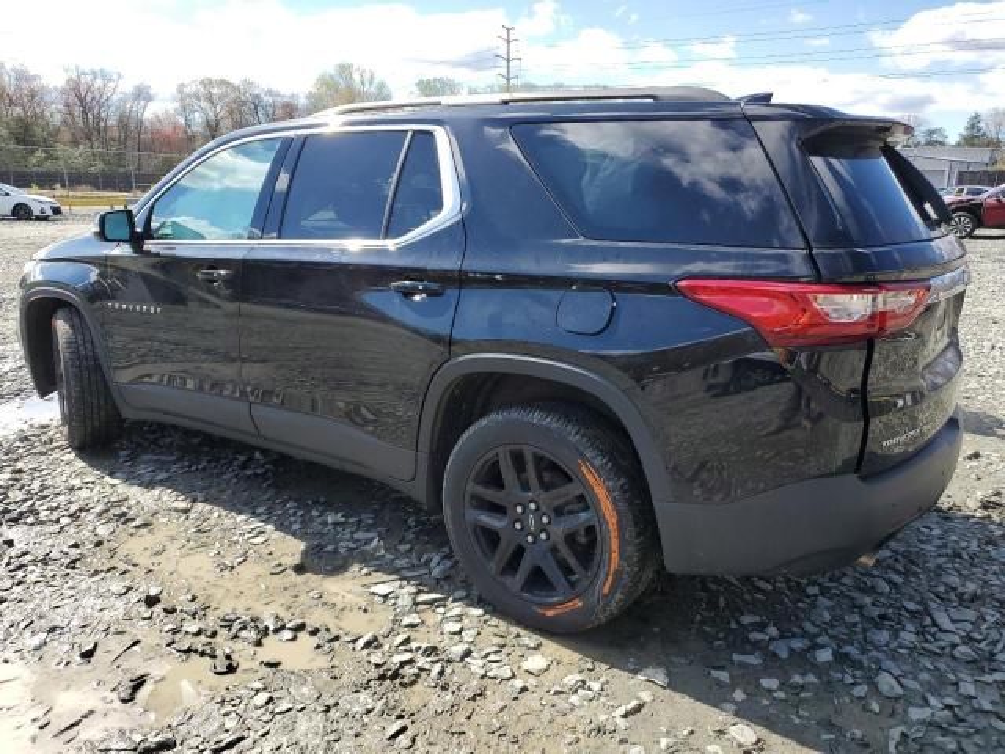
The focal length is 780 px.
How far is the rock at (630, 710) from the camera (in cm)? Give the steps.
Edges: (615, 715), (645, 702)
Physical size ≈ 10.3 cm
Size in the image = √((645 - 615)² + (715 - 702)²) = 33 px
Distance = focal length × physical size / size in the image = 780 × 10.3 / 33 = 243.5 cm
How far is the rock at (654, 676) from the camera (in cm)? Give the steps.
Edges: (638, 672), (668, 685)
Physical size ≈ 10.6 cm
Size in the image = √((668 - 638)² + (685 - 672)²) = 33 px
Distance = focal length × physical size / size in the image = 780 × 10.6 / 33 = 250.5 cm
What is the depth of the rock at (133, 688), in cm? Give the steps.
Edges: (143, 673), (123, 703)
Physical size ≈ 11.8 cm
Size in the image = √((143 - 123)² + (703 - 673)²) = 36 px
Distance = focal length × physical size / size in the image = 780 × 11.8 / 36 = 255.7 cm
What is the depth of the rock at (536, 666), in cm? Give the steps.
Edges: (524, 659), (547, 670)
Physical size ≈ 8.7 cm
Size in the image = √((547 - 524)² + (670 - 659)²) = 25 px
Distance = focal length × physical size / size in the image = 780 × 8.7 / 25 = 271.4 cm
